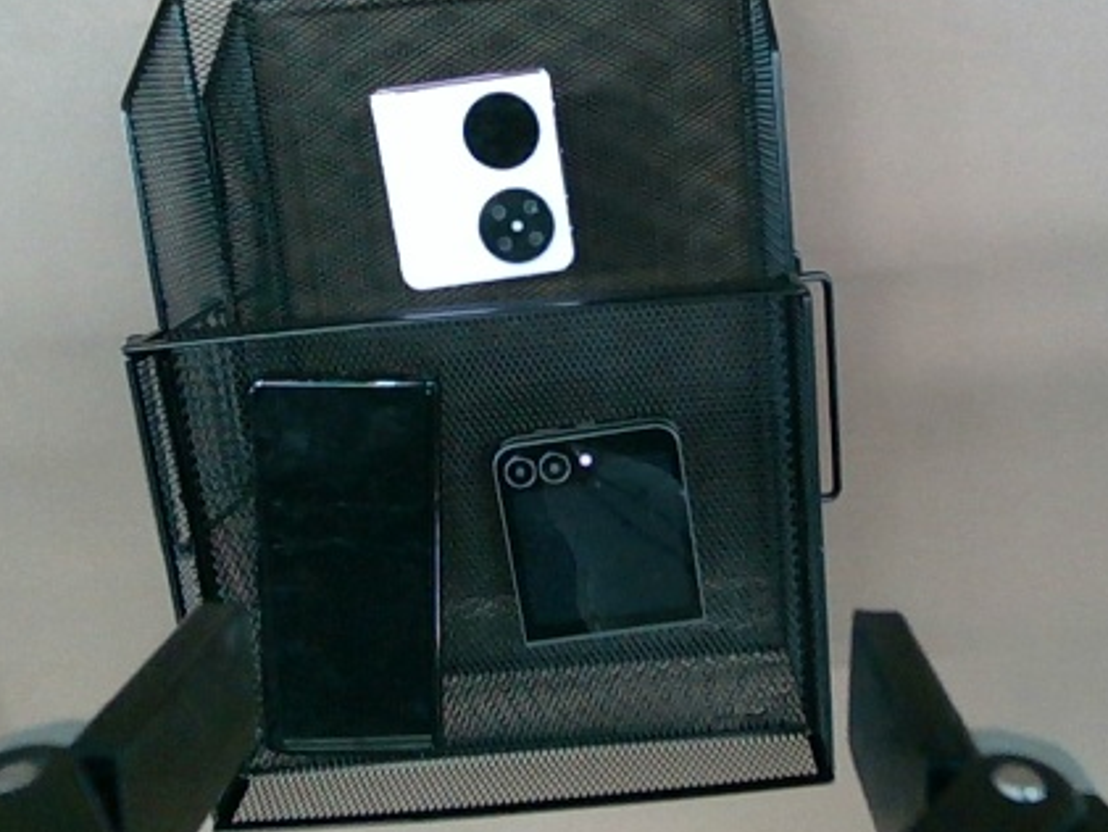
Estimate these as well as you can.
[request] Check whether the phone seen at column 343, row 446 measures more than 5.1 centimeters from side to side.
[reply] Yes
